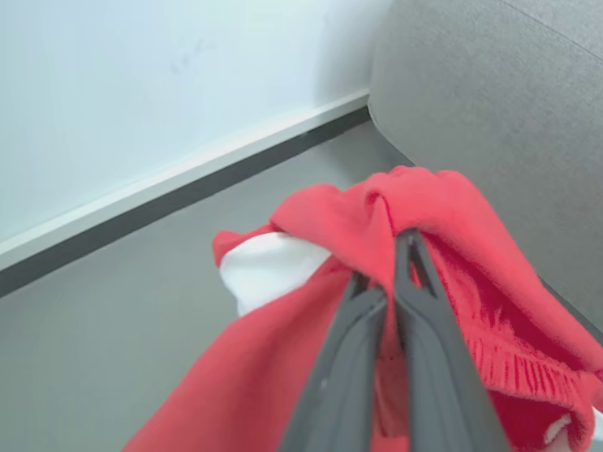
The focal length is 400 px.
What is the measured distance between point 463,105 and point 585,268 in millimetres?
215

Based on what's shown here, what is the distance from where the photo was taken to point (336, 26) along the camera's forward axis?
0.55m

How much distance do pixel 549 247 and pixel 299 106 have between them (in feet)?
1.33

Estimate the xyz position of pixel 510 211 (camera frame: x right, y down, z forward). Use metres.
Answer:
(0.232, -0.017, 0.406)

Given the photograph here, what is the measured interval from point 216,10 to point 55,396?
435mm

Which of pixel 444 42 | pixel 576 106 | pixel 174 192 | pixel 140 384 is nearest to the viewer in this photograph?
pixel 576 106

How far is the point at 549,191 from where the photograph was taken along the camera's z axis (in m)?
0.35

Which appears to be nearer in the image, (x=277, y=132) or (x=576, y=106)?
(x=576, y=106)

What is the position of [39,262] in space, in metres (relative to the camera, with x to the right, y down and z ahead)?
(-0.300, 0.043, 0.519)

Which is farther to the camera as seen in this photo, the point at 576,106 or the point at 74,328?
the point at 74,328

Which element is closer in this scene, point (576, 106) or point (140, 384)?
point (576, 106)

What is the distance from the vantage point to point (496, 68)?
0.36m

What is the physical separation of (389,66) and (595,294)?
1.165 feet

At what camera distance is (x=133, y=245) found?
0.56 metres

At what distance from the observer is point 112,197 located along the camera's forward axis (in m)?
0.52

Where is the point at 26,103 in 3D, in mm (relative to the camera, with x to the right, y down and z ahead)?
(-249, -112, 409)

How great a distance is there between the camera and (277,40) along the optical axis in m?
0.52

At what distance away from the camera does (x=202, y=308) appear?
0.51 m

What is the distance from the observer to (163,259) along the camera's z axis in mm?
548

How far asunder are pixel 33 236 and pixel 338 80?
0.44 metres

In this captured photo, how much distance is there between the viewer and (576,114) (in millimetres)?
313

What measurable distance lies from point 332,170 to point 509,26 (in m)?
0.35

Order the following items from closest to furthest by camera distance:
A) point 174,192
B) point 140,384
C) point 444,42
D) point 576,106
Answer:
1. point 576,106
2. point 444,42
3. point 140,384
4. point 174,192
